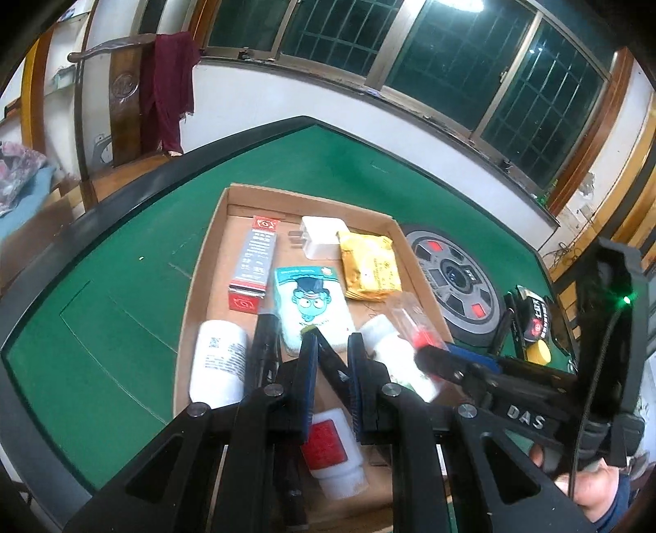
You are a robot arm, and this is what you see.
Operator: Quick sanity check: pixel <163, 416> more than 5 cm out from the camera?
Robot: Yes.
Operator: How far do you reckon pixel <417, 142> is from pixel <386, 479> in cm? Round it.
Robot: 135
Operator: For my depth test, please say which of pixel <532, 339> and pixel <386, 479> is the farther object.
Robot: pixel <532, 339>
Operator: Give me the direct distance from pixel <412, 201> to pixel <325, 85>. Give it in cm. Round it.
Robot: 104
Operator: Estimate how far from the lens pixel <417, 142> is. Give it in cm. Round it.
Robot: 111
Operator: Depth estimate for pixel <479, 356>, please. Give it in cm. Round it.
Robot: 16
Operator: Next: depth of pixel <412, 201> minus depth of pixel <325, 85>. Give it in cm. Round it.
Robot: -57
